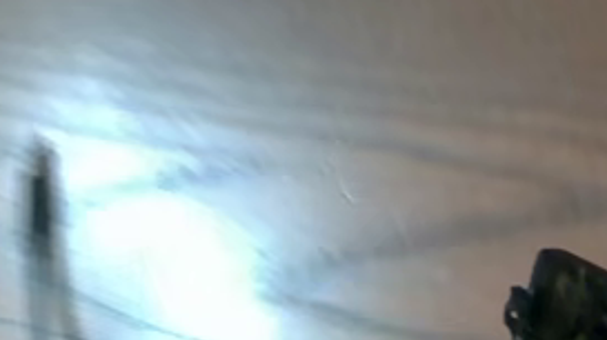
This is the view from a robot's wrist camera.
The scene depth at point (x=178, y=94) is 9 inches.
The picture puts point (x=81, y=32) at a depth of 9 inches.
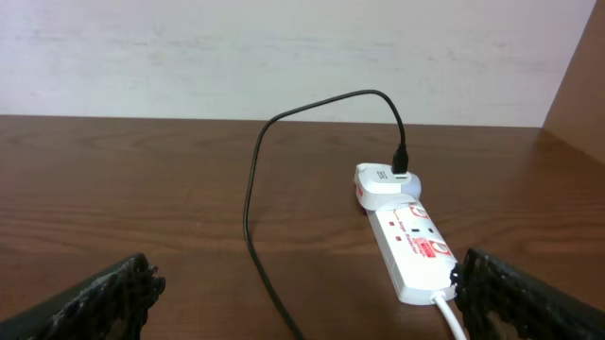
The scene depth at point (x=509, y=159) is 20 inches.
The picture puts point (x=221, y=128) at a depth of 22 inches.
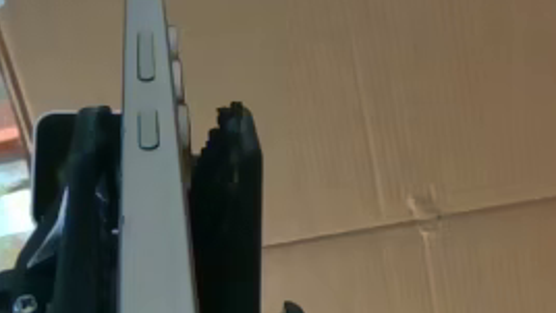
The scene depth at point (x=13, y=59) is 29 inches.
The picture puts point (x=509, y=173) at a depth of 30 inches.
